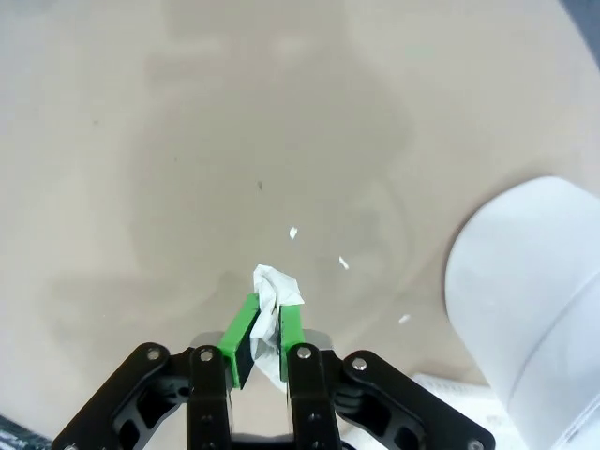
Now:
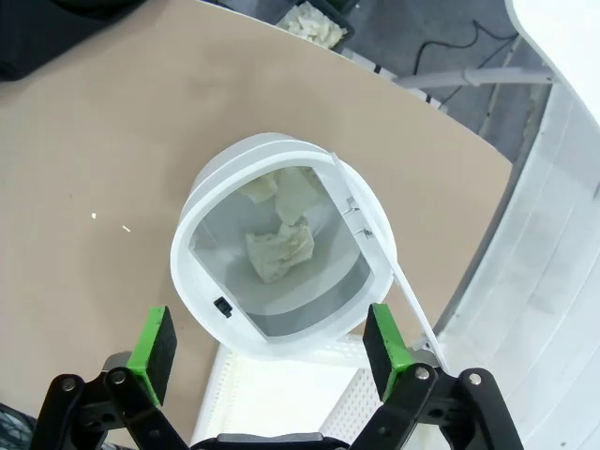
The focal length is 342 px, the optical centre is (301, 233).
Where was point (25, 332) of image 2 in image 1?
[84, 371]
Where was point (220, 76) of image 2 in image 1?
[540, 82]
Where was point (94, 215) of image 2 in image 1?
[295, 231]
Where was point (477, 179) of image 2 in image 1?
out of view
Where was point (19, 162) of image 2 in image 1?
[147, 93]
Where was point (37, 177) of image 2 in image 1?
[186, 134]
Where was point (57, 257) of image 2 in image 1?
[188, 285]
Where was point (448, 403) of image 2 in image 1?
on the gripper
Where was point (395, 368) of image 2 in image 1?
on the gripper
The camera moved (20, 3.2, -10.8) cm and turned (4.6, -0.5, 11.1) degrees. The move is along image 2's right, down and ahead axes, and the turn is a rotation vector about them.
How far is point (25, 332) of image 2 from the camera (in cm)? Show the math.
In image 1: (84, 371)
Lens distortion: too large to triangulate
Depth by eye ≈ 31.1 cm
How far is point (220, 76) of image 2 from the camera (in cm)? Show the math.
In image 1: (540, 82)
Lens distortion: too large to triangulate
Depth by eye ≈ 27.3 cm
